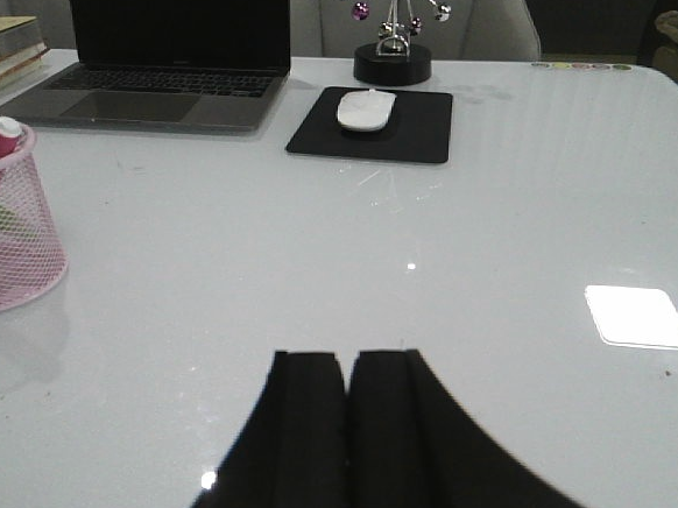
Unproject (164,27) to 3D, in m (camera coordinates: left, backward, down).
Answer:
(0.234, -0.769, -0.305)

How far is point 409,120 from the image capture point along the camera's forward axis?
64.4cm

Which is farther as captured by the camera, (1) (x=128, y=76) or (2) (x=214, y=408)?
(1) (x=128, y=76)

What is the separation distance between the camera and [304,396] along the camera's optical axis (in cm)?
10.0

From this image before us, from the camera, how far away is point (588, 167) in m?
0.548

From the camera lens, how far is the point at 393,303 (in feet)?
1.250

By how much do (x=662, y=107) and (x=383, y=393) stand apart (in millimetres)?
717

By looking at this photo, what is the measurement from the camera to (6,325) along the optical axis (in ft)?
1.194

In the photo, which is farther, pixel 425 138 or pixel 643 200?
pixel 425 138

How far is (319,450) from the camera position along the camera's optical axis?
87mm

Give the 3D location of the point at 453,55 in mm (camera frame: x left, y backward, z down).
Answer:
(-196, -976, -339)

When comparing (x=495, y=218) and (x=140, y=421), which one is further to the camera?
(x=495, y=218)

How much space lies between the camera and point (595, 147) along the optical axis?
1.922ft

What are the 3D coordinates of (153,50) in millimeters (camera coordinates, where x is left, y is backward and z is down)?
(255, -784, -279)

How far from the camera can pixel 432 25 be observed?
95.9 centimetres

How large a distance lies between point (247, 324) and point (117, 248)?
0.139 m

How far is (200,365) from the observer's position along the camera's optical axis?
33.6 cm

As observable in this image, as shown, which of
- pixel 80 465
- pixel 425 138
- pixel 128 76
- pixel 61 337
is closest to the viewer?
pixel 80 465

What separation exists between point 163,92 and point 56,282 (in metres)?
0.365

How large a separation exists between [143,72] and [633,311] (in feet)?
2.136

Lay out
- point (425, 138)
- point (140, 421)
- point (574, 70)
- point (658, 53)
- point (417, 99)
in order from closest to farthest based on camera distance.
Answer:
point (140, 421) → point (425, 138) → point (417, 99) → point (574, 70) → point (658, 53)

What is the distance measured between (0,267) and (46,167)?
219 mm

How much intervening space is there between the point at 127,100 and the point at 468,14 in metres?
0.582
